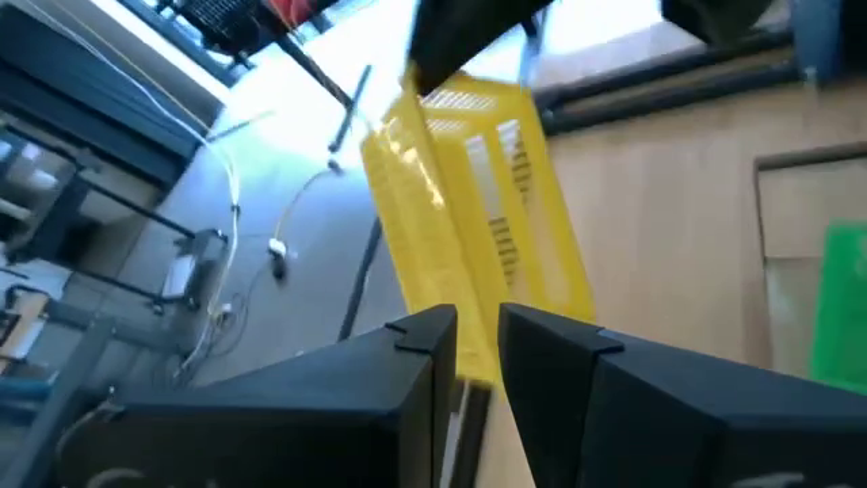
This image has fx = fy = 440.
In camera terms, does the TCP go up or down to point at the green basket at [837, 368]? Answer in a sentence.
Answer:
Per the wrist feed, pointing the jaws at the green basket at [837, 368] needs a move down.
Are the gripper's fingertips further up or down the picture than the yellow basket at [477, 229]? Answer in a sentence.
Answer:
The gripper's fingertips are further down in the picture.
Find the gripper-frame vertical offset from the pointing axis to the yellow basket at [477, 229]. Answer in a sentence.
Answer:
The TCP, moving up or down in the gripper's own frame to center on the yellow basket at [477, 229], needs to go 2.2 cm down.
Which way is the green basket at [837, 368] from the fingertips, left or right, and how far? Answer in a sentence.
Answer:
Measured sideways from the fingers, the position of the green basket at [837, 368] is 24.0 cm to the right.
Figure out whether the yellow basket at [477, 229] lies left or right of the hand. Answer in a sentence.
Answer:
In the photo, the yellow basket at [477, 229] is found to the right of the gripper.
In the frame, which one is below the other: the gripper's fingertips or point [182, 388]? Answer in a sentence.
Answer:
In the frame, point [182, 388] is below the gripper's fingertips.
